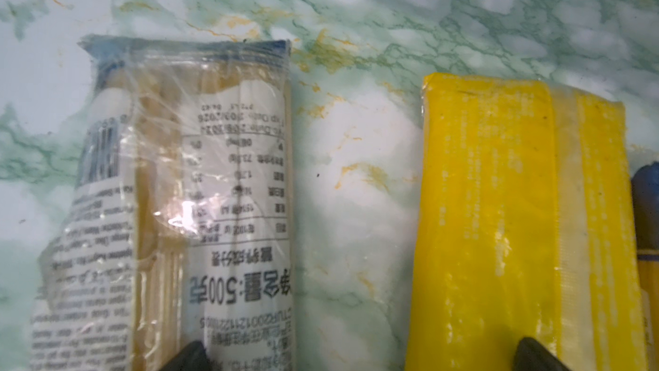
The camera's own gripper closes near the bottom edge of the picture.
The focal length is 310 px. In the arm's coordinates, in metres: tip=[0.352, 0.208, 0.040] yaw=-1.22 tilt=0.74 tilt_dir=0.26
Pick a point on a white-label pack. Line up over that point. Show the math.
White-label pack: at (197, 195)
Where the gripper would land: (351, 336)
Error right in the picture ≈ -0.050 m
Error up in the picture ≈ 0.045 m
Picture right, in the arm's axes = (cos(yaw), sin(yaw)) = (cos(-1.22), sin(-1.22)) = (0.344, -0.939)
Picture up, in the arm's axes = (-sin(yaw), cos(yaw)) = (0.939, 0.344)
Move = error right × picture right + error up × picture up = -0.050 × (0.344, -0.939) + 0.045 × (0.939, 0.344) = (0.025, 0.062) m
Target = tip + move = (0.352, 0.208) + (0.025, 0.062) = (0.377, 0.270) m
Distance to move = √(0.025² + 0.062²) = 0.067 m
Lined up already (within 0.02 m)? 0.067 ≥ 0.02, so no
